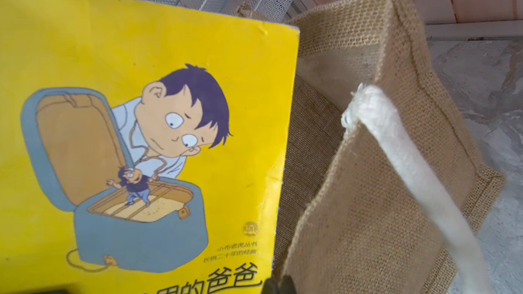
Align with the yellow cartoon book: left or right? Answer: Left
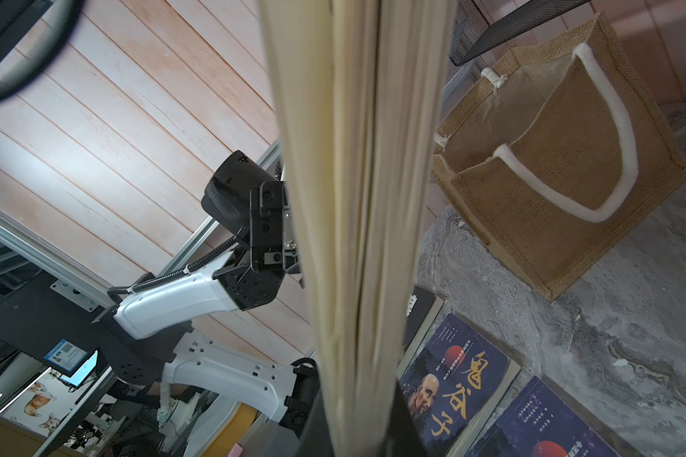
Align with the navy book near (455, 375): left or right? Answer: Right
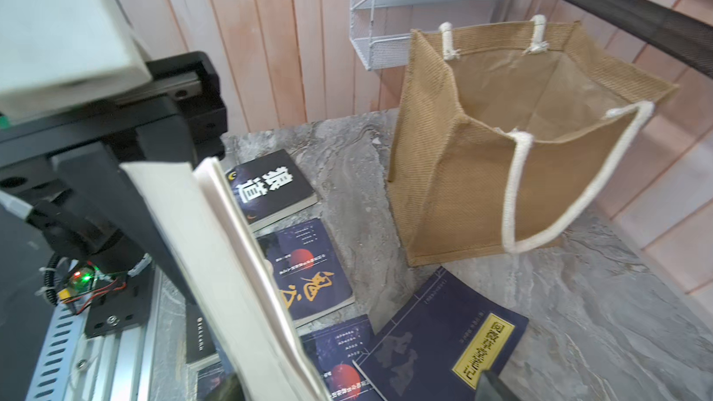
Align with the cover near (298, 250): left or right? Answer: Left
